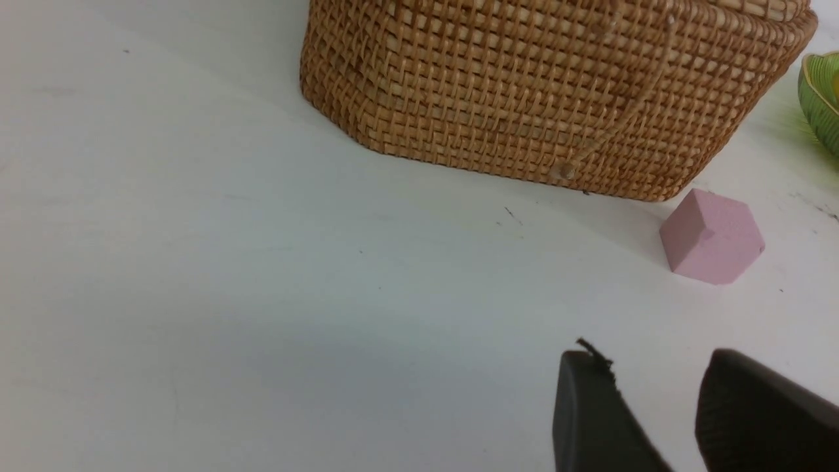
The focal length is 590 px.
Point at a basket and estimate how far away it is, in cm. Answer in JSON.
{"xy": [537, 92], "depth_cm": 30.2}
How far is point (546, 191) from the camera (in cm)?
34.9
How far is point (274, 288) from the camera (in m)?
0.244
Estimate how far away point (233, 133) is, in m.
0.303
